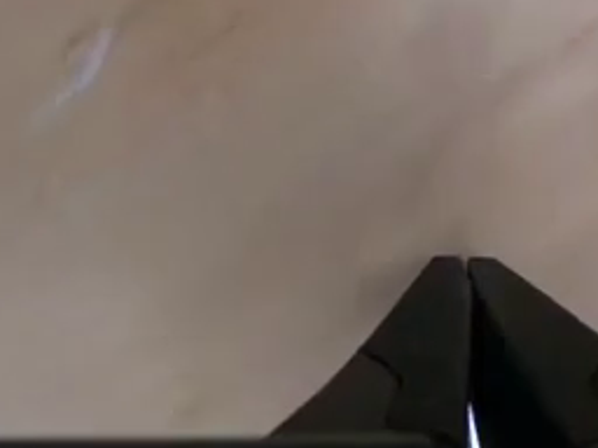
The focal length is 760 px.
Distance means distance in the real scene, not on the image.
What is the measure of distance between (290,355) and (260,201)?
0.02 metres

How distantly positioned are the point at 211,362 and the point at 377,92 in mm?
44

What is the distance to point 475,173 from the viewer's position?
0.11 meters

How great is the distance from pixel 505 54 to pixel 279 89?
3.2cm

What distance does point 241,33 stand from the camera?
0.10m

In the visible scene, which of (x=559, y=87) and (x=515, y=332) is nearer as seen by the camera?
(x=515, y=332)

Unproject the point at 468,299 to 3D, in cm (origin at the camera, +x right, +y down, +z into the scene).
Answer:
(2.0, 0.9, 8.8)

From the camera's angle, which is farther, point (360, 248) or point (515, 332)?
point (360, 248)

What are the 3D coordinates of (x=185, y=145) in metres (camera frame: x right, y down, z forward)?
(-0.014, -0.010, 0.101)

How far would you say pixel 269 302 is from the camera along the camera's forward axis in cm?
10.8

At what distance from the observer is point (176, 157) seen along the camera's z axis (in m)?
0.10

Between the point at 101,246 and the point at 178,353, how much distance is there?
18 mm

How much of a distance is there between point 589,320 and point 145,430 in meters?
0.07

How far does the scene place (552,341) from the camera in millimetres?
75

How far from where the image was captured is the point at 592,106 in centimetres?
10.5

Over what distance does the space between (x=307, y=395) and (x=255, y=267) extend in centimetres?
2.1

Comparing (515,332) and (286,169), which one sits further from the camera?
(286,169)

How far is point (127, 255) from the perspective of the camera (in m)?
0.10

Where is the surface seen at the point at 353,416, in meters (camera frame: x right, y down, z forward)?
(0.005, 0.016, 0.064)

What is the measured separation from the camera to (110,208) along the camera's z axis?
0.336ft

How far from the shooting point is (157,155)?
101 mm
